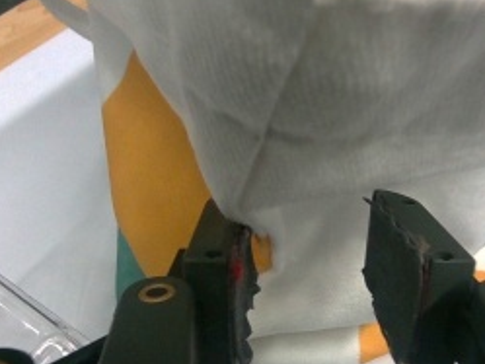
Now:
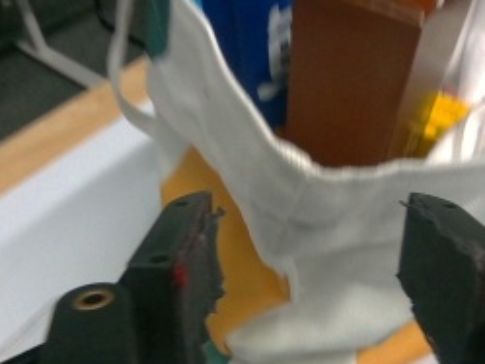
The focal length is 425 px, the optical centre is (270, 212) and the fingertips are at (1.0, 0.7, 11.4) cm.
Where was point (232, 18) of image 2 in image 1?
out of view
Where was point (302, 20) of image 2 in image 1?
out of view
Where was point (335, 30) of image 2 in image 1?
out of view
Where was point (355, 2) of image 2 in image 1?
out of view
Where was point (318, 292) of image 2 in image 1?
[312, 256]
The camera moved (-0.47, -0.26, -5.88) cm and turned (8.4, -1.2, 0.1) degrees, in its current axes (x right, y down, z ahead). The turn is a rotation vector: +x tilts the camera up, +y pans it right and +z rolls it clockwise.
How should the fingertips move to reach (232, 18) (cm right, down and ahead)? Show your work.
Same point in image 1: out of view, so can't triangulate
Estimated depth ≈ 16.7 cm
Right of the camera = (x − centre x) × depth ÷ focal length = (232 − 270) × 16.7 ÷ 425 = -1.5 cm
Down from the camera = (y − centre y) × depth ÷ focal length = (18 − 212) × 16.7 ÷ 425 = -7.6 cm
From the fingertips = (right, down, depth) − fingertips = (-1.5, -7.6, 16.7) − (1.0, 0.7, 11.4) = (-2.5, -8.3, 5.3) cm
Would the fingertips close on that exact spot? no
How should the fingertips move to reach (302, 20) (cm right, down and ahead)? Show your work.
Same point in image 1: out of view, so can't triangulate
Estimated depth ≈ 15.4 cm
Right of the camera = (x − centre x) × depth ÷ focal length = (302 − 270) × 15.4 ÷ 425 = 1.2 cm
Down from the camera = (y − centre y) × depth ÷ focal length = (20 − 212) × 15.4 ÷ 425 = -7.0 cm
From the fingertips = (right, down, depth) − fingertips = (1.2, -7.0, 15.4) − (1.0, 0.7, 11.4) = (0.2, -7.7, 4.0) cm
Would the fingertips close on that exact spot? no
